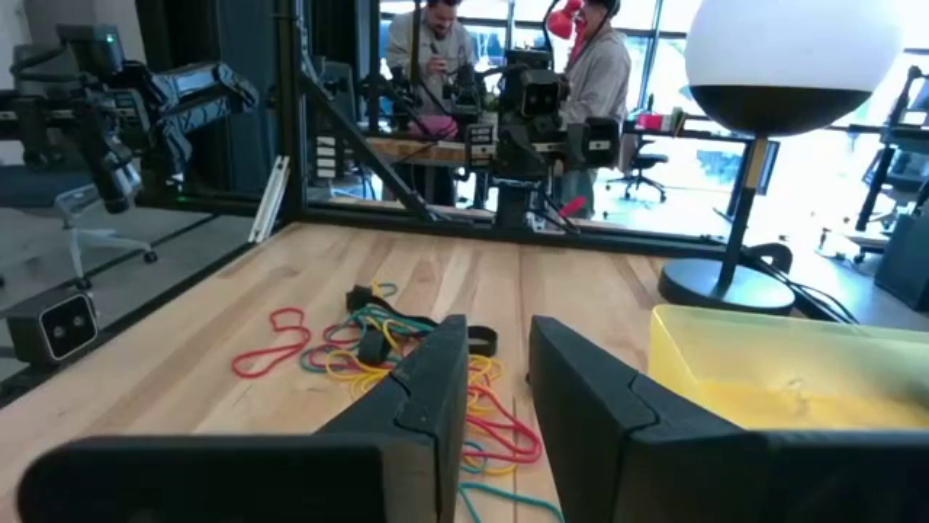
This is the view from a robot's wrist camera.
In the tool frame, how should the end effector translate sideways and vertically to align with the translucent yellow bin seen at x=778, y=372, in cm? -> It's 27.6 centimetres to the right and 19.0 centimetres down.
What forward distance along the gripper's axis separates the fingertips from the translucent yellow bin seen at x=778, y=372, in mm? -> The translucent yellow bin seen at x=778, y=372: 268 millimetres.
